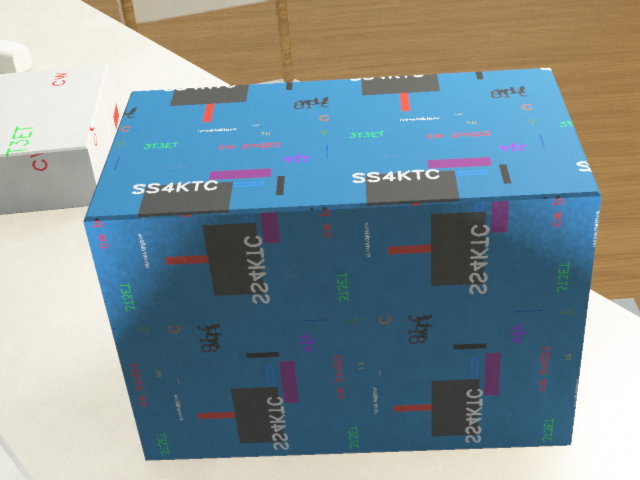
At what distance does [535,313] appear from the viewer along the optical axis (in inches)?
9.44

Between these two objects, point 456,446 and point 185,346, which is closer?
point 185,346

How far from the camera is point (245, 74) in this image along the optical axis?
366.3 cm

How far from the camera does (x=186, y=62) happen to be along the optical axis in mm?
485

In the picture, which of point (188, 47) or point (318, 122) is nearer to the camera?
point (318, 122)

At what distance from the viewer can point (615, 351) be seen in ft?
0.98

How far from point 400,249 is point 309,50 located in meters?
3.64

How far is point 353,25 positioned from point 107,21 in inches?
138.33

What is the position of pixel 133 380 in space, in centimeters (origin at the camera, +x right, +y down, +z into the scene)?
(-4.9, 3.7, 25.5)

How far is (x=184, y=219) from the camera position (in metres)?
0.23

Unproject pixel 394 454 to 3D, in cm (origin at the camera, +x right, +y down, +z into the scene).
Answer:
(2.1, 6.0, 27.0)

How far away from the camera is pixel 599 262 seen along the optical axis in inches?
102.24

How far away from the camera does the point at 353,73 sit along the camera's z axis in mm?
3606

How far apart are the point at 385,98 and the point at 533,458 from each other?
0.11 meters

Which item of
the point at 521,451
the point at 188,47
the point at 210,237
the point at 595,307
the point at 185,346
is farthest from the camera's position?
the point at 188,47

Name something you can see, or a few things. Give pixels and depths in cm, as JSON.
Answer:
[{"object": "box", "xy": [348, 264], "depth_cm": 23.2}]

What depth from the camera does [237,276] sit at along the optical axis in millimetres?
234

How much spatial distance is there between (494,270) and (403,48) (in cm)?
360.7
